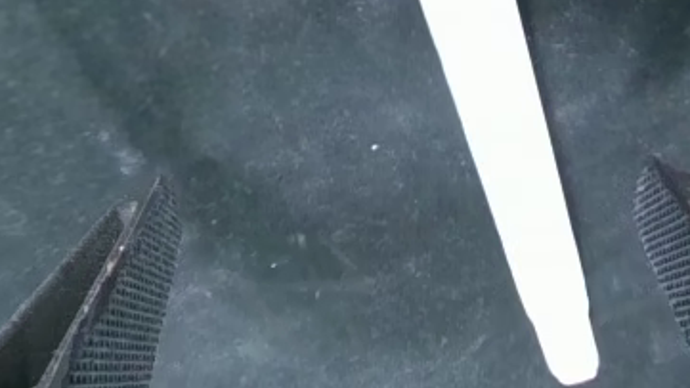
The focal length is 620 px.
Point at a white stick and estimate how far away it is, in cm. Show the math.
Pixel: (494, 117)
Endpoints: (463, 131), (544, 108)
Apparent size = √((544 - 463)² + (131 - 108)²) = 84 px
True size ≈ 1.7 cm
Depth = focal length × true size / apparent size = 620 × 1.7 / 84 = 12.5 cm
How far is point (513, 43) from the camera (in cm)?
11.8
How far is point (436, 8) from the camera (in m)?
0.111
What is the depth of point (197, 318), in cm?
14.7
